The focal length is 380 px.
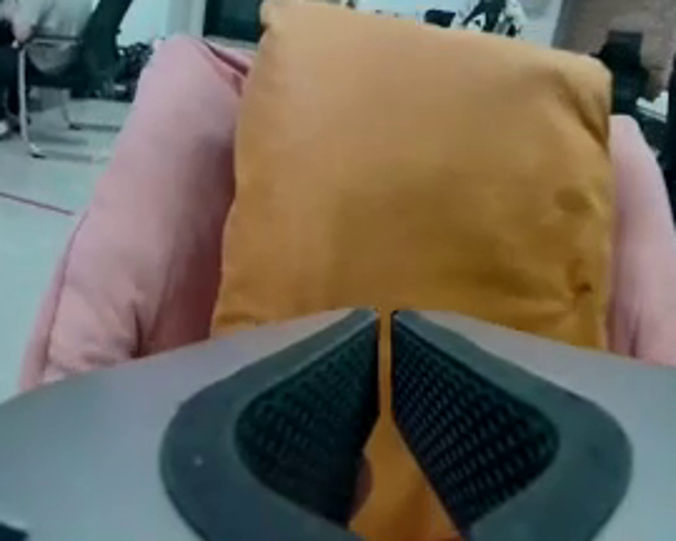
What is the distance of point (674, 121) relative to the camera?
1211mm

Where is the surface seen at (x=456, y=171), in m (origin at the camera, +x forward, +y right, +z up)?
(0.259, 0.086, 0.068)

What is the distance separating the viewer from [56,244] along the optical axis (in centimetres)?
130.1

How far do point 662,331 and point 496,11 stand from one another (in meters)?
1.832

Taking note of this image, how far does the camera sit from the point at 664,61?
2.290 meters

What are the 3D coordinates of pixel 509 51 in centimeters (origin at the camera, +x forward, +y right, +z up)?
(25.6, 14.5, 17.6)

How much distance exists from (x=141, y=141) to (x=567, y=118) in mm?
378

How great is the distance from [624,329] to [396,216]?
29.3cm

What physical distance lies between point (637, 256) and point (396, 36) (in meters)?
0.349

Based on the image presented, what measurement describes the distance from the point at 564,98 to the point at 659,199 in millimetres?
220

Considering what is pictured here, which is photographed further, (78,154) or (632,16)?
(632,16)

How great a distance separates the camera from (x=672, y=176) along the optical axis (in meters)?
1.315

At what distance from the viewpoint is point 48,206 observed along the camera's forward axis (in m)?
1.440

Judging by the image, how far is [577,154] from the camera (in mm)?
268

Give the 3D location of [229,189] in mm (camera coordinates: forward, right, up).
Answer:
(361, -107, 74)

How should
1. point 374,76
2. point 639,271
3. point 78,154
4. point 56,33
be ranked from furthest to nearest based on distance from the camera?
point 78,154 → point 56,33 → point 639,271 → point 374,76

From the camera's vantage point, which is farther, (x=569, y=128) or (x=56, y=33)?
(x=56, y=33)

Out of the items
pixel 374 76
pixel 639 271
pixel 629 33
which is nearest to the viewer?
pixel 374 76

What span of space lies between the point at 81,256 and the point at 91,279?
0.066 feet

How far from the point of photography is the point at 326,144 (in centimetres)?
25.6

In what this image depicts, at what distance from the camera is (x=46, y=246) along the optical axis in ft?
4.198

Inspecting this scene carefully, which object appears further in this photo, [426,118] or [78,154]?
[78,154]

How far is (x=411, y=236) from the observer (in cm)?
26.6
